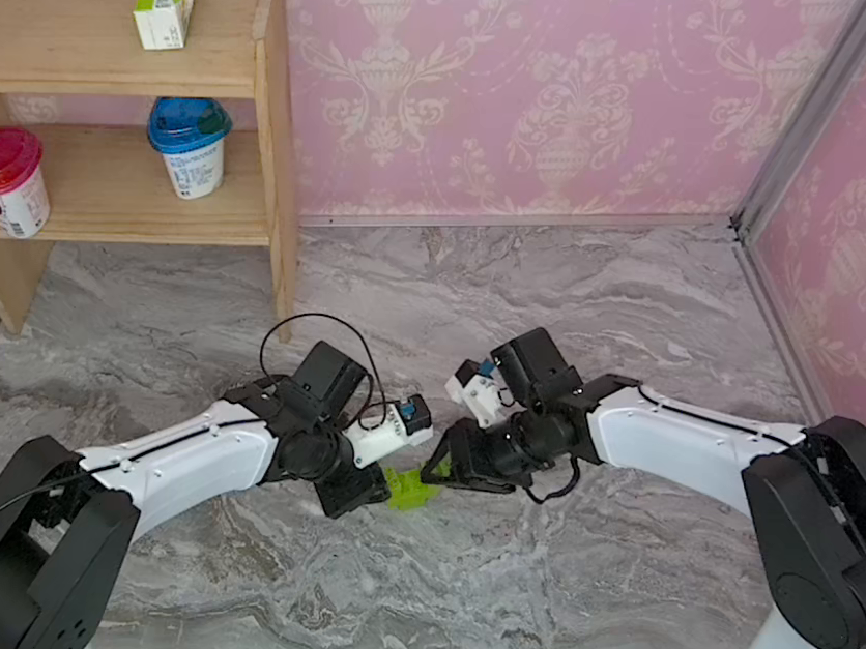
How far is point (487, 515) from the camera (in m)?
0.920
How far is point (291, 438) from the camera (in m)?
0.661
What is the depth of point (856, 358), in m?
1.020
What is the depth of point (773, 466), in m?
0.495
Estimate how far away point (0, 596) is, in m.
0.467
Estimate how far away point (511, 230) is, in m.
1.222
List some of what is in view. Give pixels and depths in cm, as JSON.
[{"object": "blue lid cup", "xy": [192, 145], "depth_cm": 88.1}, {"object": "wooden shelf unit", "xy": [28, 142], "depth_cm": 86.7}]
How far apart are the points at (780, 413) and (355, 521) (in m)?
0.579
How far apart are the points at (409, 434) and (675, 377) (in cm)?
45.8
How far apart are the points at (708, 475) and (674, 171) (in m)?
0.749
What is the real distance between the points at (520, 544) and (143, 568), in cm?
43.9
